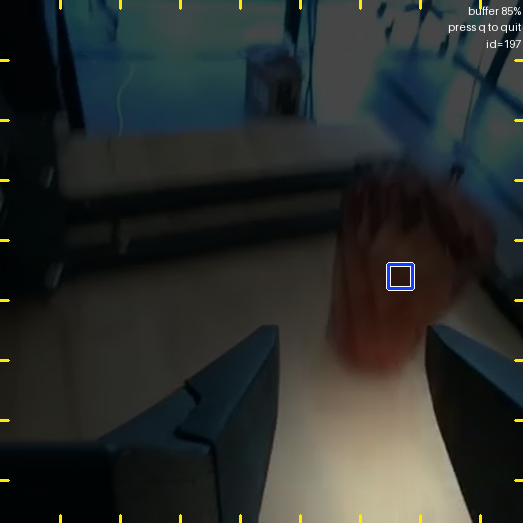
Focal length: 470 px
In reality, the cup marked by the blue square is 8.3 cm wide.
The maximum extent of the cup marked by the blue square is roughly 13.3 cm.
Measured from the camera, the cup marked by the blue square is 26.1 cm away.
